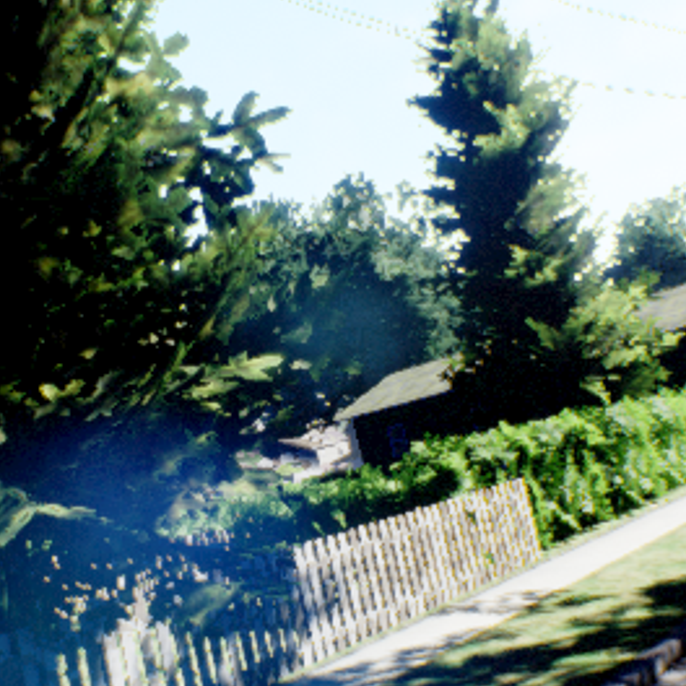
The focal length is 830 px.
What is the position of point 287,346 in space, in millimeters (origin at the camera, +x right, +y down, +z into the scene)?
(-511, 59, 7085)

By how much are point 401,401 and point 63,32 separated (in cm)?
3531

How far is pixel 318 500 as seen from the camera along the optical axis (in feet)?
41.1

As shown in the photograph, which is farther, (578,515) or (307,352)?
(578,515)

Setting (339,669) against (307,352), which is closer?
(307,352)

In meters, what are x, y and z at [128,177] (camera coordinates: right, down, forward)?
(-1.43, -1.06, 5.42)

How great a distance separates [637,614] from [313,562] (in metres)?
3.25

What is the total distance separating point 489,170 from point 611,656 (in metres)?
28.3

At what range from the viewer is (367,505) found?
1196cm

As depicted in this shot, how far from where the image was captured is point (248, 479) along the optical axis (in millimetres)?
8358

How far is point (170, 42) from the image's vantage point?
22.4ft

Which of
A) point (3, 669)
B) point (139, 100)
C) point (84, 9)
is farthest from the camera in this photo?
point (84, 9)

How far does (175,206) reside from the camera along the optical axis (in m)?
5.38

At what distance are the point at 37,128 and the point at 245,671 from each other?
546 cm

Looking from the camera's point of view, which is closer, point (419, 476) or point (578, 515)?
point (419, 476)

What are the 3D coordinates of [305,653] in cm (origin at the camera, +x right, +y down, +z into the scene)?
(-43, 329, 850)

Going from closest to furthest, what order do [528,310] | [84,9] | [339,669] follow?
1. [84,9]
2. [339,669]
3. [528,310]

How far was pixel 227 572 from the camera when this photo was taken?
803 cm

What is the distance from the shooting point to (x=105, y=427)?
5.80 m

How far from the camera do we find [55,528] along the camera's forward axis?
5.52 metres

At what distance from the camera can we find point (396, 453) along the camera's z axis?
46885 millimetres

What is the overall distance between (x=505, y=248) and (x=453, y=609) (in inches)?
1007

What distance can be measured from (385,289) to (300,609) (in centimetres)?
5088
